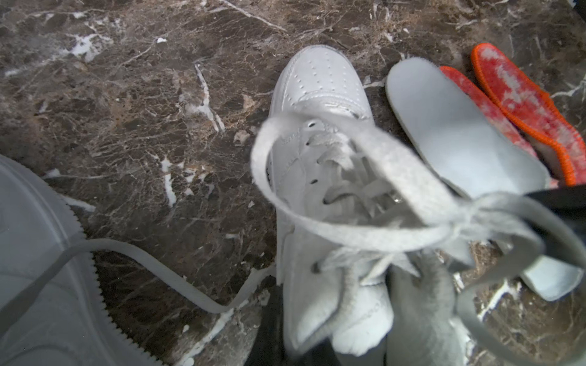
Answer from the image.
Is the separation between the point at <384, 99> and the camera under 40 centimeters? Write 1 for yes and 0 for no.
1
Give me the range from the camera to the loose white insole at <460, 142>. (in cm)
21.2 centimeters
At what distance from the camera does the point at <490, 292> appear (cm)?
19.3 centimeters
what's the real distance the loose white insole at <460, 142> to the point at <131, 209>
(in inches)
12.2 inches
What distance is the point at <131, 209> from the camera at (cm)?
16.1 centimeters
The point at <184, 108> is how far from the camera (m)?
0.189 meters
